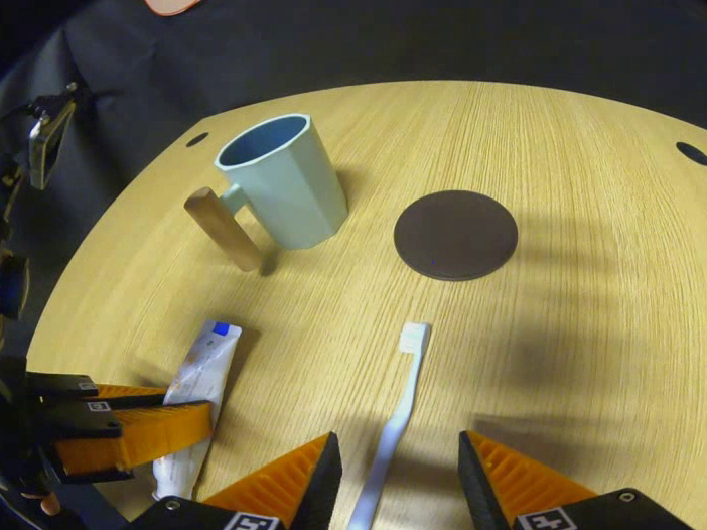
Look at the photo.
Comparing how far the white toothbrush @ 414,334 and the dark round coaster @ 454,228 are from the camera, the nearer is the white toothbrush.
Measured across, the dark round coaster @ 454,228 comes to 8.6 cm.
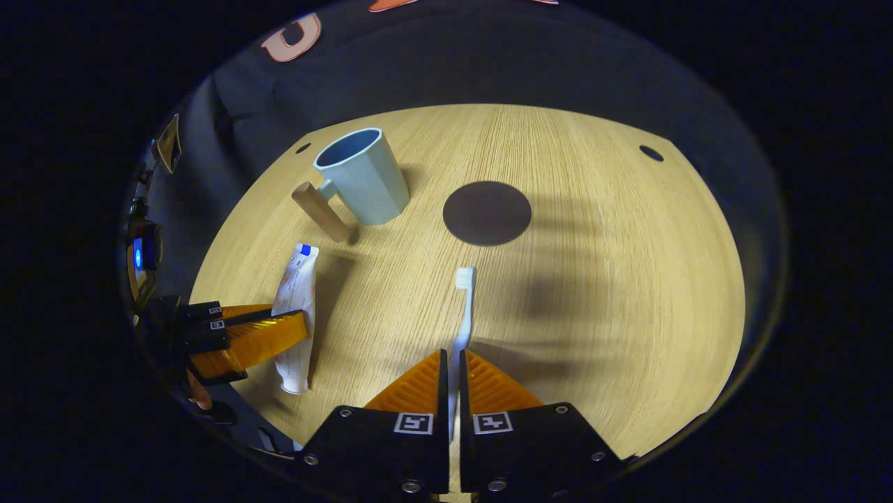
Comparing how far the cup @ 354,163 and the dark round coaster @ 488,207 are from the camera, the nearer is the cup.
